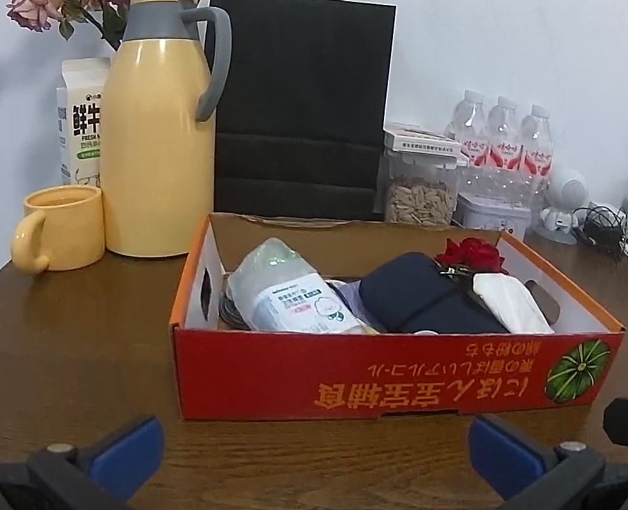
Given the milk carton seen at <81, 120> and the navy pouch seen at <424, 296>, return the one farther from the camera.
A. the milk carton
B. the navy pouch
A.
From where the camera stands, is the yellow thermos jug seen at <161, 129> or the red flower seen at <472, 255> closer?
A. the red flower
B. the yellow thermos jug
A.
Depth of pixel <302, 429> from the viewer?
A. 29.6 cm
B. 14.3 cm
A.
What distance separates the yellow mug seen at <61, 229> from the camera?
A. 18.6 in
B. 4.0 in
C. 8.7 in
A.
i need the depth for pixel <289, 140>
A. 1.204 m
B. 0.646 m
B.
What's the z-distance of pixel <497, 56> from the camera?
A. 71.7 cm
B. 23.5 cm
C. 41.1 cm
A.
